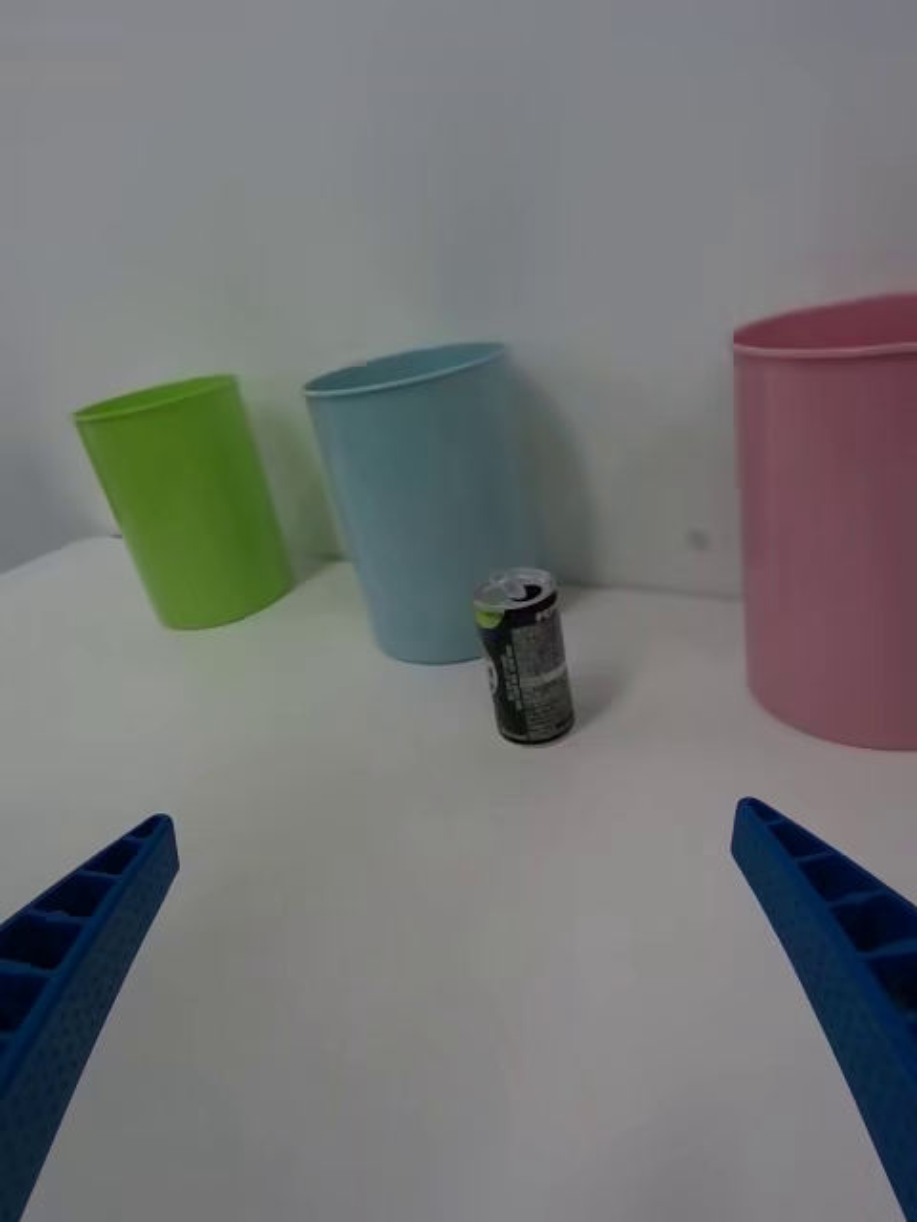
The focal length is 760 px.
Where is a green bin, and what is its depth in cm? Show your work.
Pixel: (190, 489)
Endpoints: (119, 525), (263, 483)
Apparent size = √((263 − 119)² + (525 − 483)²) = 150 px
Actual size ≈ 14.3 cm
Distance from the camera = focal length × actual size / apparent size = 760 × 14.3 / 150 = 72.5 cm
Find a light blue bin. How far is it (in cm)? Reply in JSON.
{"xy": [425, 482], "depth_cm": 53.1}
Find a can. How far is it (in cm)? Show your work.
Pixel: (520, 634)
Endpoints: (512, 570), (535, 742)
Apparent size = √((535 − 512)² + (742 − 570)²) = 174 px
Actual size ≈ 11.0 cm
Distance from the camera = focal length × actual size / apparent size = 760 × 11.0 / 174 = 48.0 cm
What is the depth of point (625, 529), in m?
0.627
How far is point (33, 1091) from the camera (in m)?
0.091
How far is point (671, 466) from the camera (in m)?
0.578
